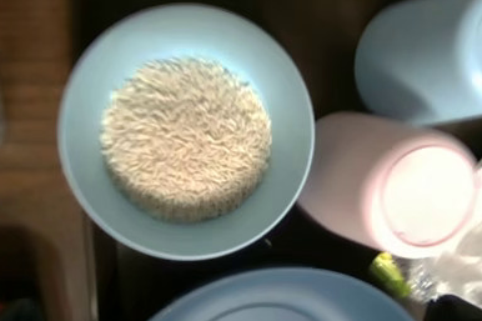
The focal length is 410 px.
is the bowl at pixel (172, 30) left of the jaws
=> yes
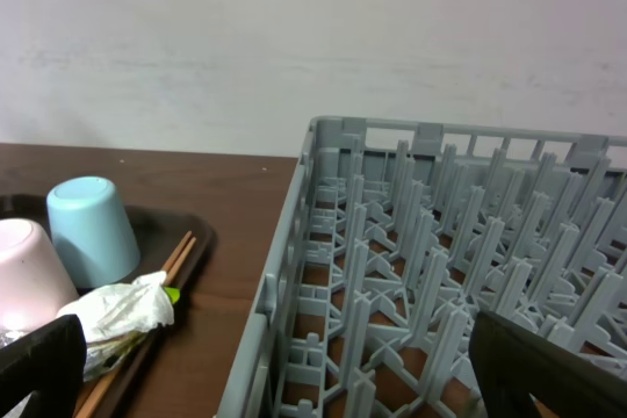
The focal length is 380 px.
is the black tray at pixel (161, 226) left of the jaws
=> yes
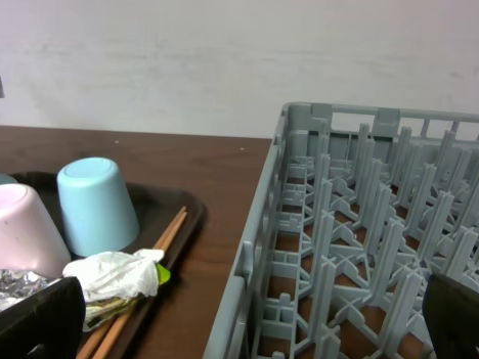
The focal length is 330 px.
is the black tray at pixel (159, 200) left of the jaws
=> yes
